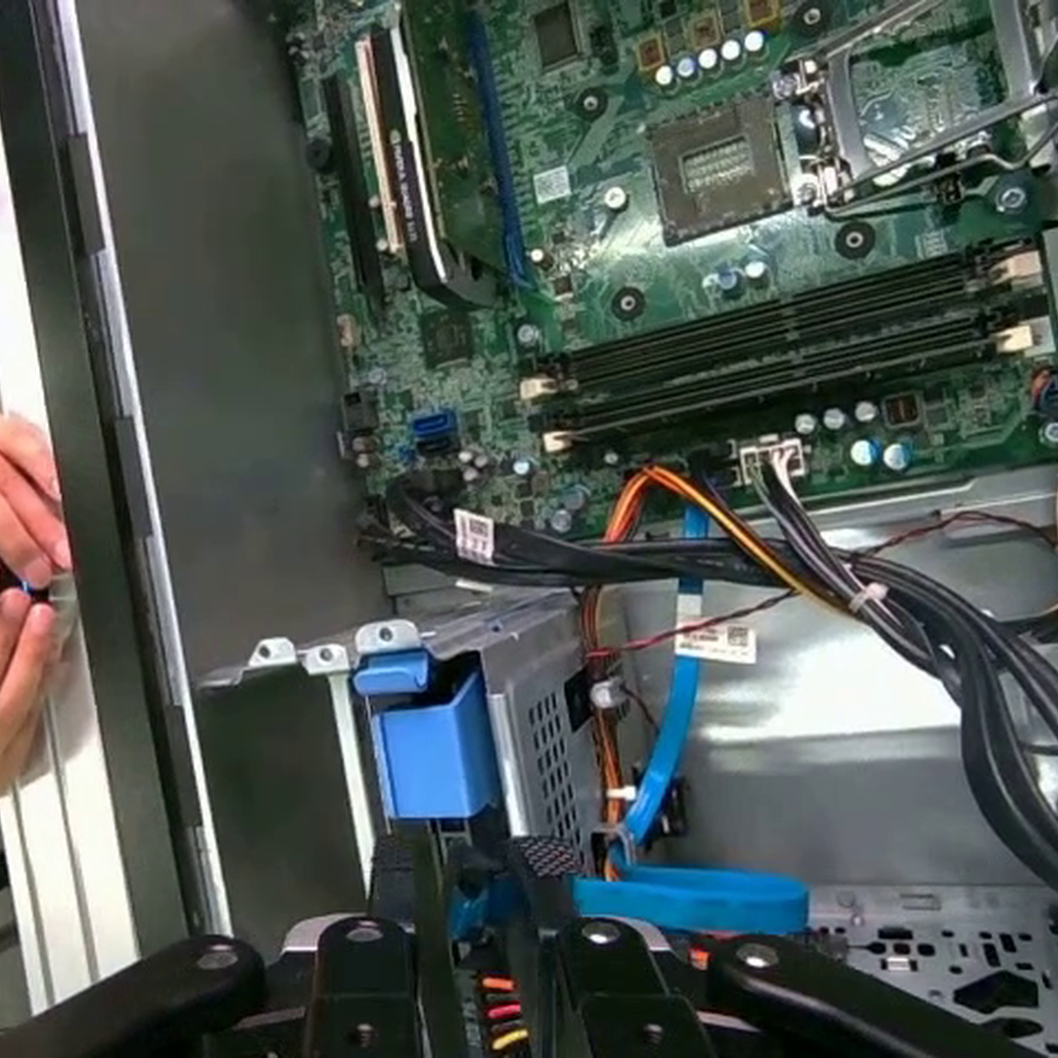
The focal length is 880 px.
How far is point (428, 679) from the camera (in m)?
0.209
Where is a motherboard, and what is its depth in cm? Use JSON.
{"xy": [706, 236], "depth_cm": 30.6}
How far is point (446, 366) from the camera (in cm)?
35.3
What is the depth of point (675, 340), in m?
0.306
